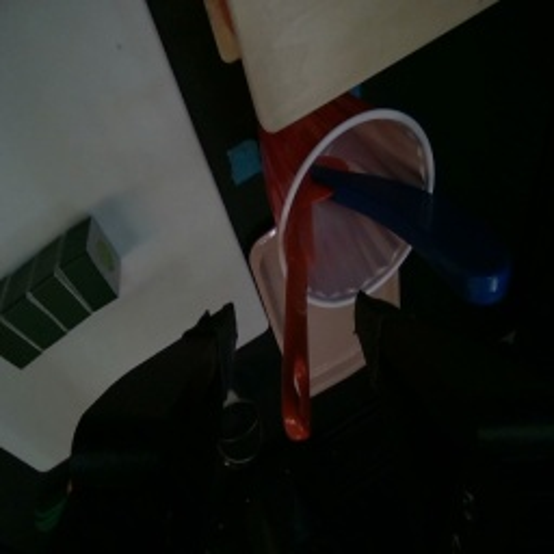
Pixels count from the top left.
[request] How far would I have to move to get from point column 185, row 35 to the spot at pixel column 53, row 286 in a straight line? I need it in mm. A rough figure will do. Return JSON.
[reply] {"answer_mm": 160}
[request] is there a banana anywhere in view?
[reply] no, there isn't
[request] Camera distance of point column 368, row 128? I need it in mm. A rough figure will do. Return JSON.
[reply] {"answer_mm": 239}
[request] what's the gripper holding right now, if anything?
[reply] nothing, it's open
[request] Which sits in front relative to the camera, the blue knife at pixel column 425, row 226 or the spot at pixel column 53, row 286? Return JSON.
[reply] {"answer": "blue knife"}
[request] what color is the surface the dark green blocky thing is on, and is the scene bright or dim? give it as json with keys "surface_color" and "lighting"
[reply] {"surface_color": "white", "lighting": "dim"}
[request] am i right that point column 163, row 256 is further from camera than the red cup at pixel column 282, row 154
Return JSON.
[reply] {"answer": true}
